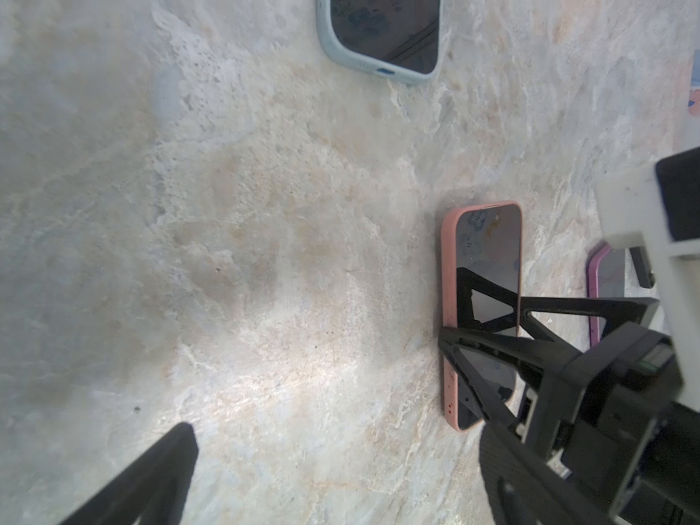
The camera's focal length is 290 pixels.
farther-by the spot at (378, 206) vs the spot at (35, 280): 7.5 cm.
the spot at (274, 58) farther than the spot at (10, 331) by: 3.9 cm.
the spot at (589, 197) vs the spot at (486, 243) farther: The spot at (589, 197).
